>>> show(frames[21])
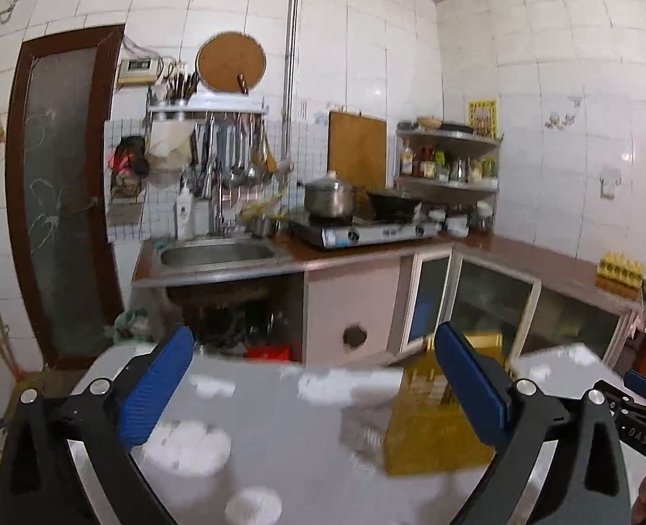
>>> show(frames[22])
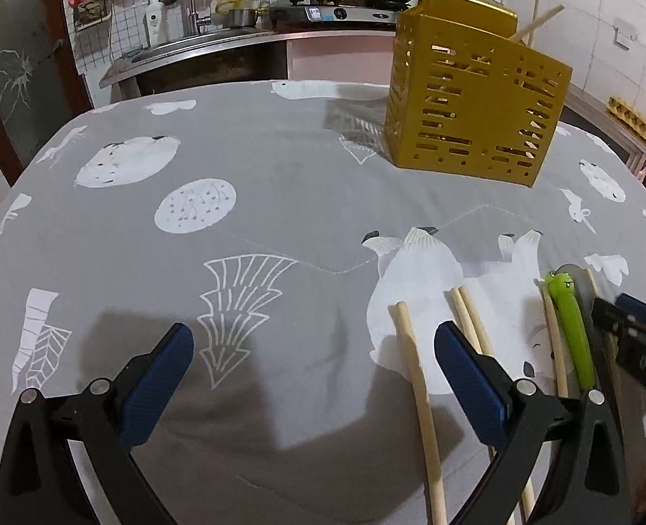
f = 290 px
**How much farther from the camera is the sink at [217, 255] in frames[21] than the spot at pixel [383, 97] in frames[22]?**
79.9cm.

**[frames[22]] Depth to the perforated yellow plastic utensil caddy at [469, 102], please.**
18.4cm.

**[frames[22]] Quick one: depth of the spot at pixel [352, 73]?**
103.7cm.

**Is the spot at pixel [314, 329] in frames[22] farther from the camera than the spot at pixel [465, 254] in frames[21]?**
No.

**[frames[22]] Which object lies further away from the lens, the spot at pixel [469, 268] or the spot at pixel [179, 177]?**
The spot at pixel [179, 177].

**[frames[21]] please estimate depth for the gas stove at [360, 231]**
126.1cm.

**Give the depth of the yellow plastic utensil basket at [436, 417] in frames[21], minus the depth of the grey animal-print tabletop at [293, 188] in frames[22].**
4.3cm.

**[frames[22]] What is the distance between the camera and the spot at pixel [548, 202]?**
21.8cm.

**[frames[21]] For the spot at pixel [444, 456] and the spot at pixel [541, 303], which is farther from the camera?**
The spot at pixel [541, 303].

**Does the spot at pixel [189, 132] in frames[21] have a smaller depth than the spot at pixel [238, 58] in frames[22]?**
No.

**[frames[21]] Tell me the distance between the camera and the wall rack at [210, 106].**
116.9cm.

